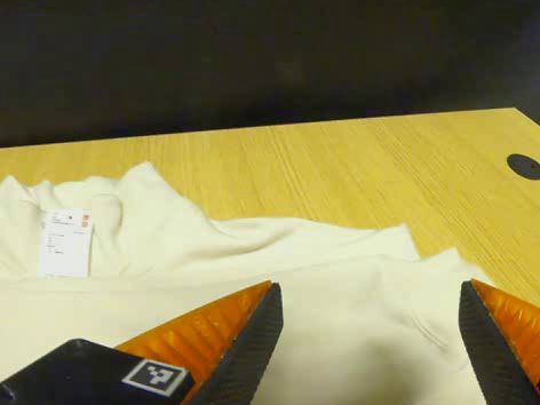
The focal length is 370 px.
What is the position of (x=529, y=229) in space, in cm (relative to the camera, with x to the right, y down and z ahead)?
(21.3, 3.5, 25.2)

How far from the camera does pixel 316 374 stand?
16.3 centimetres

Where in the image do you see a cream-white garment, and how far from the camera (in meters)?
[187, 282], 0.198 meters

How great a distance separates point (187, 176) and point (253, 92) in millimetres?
124

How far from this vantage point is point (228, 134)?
1.117ft

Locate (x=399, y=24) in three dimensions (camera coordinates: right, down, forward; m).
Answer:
(0.124, -0.205, 0.312)

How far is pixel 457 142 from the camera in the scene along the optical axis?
355 mm

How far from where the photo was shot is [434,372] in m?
0.157

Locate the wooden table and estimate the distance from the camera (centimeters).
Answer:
(384, 169), 31.2 centimeters

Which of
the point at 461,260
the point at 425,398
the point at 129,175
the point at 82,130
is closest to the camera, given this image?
the point at 425,398

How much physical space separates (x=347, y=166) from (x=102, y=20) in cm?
26.2

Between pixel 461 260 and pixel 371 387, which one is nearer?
pixel 371 387

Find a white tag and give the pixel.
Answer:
[65, 244]

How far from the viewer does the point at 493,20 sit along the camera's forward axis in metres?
0.319

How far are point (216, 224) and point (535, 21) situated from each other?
0.479 m

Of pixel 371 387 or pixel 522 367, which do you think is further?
pixel 371 387

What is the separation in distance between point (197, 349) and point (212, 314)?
0.080 feet

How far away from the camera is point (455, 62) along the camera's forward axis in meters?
0.364

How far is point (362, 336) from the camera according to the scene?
177 millimetres

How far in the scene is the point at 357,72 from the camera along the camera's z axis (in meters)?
0.353
